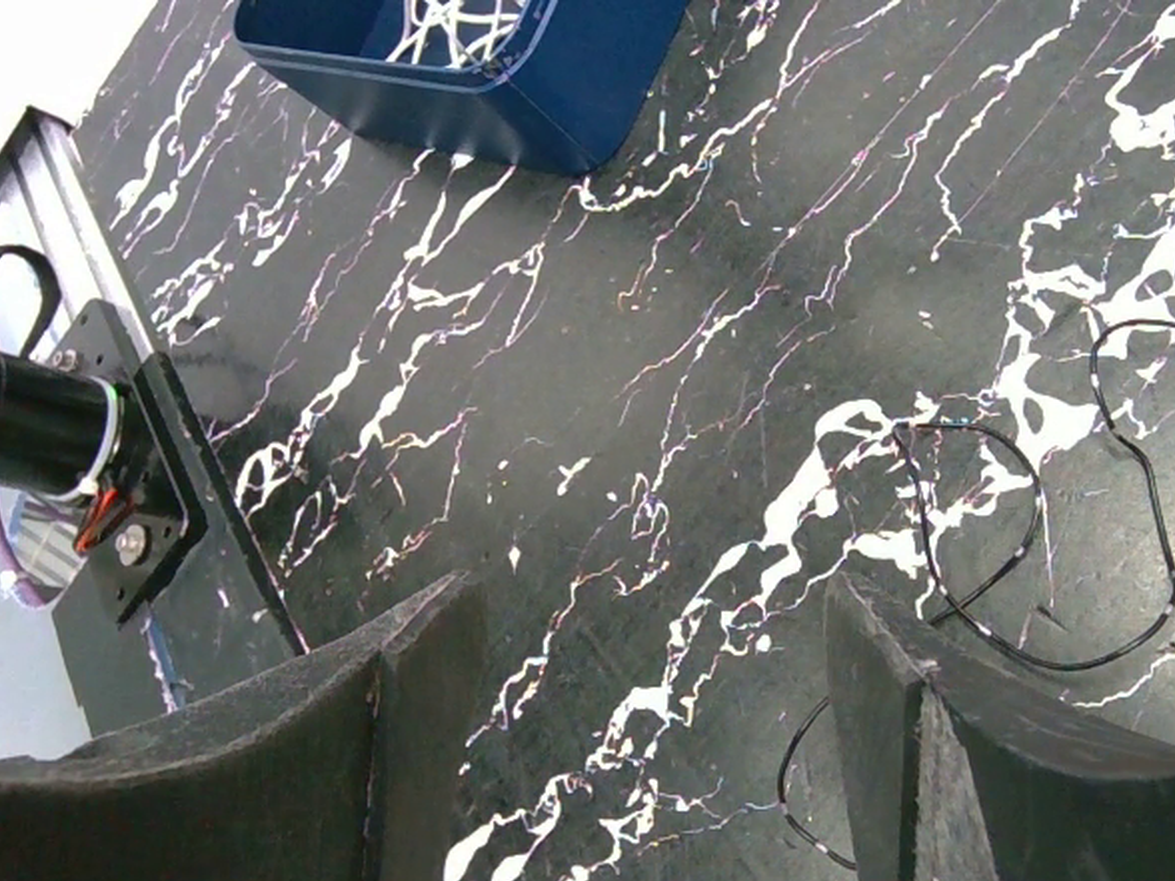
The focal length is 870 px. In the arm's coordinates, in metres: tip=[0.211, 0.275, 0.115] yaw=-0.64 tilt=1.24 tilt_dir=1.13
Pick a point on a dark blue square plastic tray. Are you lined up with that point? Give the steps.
Dark blue square plastic tray: pixel (536, 108)
Spot straight below the gripper: (849, 654)
Error right in the image: about -0.080 m
Error up in the image: about 0.181 m
Image right, in the arm's axes = (cos(yaw), sin(yaw)) = (cos(-0.64), sin(-0.64)) = (0.802, -0.597)
Image up, in the arm's axes = (-sin(yaw), cos(yaw)) = (0.597, 0.802)
Move = error right * image right + error up * image up = -0.080 * (0.802, -0.597) + 0.181 * (0.597, 0.802) = (0.044, 0.193) m
Target = tip + move = (0.211, 0.275) + (0.044, 0.193) = (0.255, 0.468) m
Distance to move = sqrt(0.044^2 + 0.193^2) = 0.198 m
Lined up (within 0.02 m)? 0.198 >= 0.02, so no
